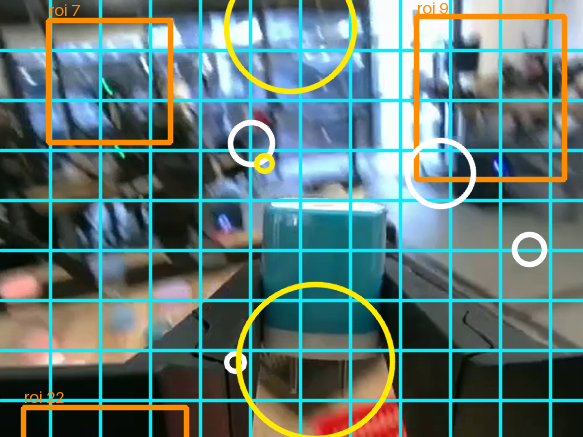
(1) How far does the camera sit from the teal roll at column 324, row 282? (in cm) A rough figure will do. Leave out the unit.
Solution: 9
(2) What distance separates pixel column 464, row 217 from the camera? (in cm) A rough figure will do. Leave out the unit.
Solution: 318
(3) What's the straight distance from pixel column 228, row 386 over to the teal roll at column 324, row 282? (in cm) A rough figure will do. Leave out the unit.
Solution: 3
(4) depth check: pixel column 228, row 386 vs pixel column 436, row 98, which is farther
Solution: pixel column 436, row 98
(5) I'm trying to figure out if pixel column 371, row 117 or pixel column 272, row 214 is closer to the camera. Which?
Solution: pixel column 272, row 214
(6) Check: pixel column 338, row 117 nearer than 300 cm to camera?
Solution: no
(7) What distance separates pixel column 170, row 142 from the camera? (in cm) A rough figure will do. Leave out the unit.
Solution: 54
